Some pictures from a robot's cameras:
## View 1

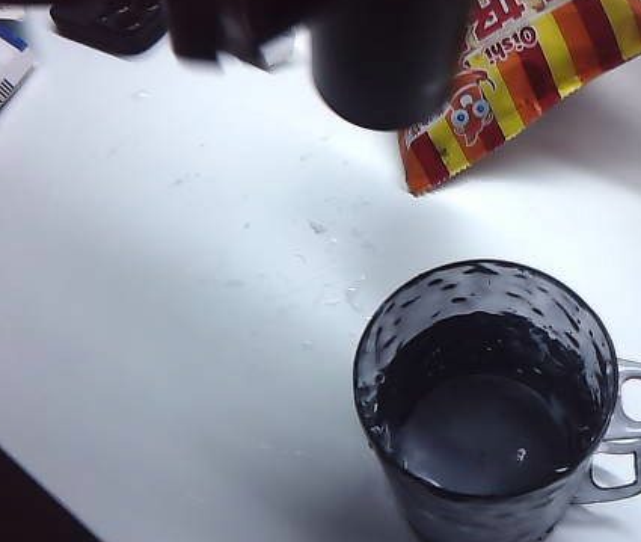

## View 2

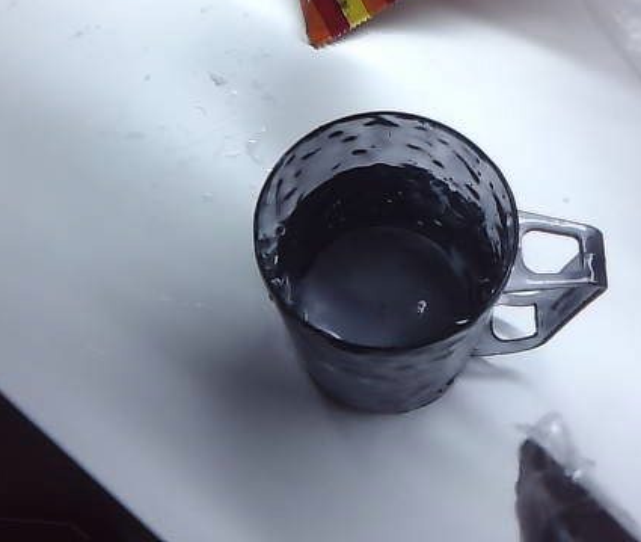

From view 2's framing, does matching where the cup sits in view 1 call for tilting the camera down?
no

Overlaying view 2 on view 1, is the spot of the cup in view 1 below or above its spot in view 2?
below

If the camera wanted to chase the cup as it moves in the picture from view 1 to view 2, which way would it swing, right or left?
left

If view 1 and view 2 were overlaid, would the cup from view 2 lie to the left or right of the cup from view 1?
left

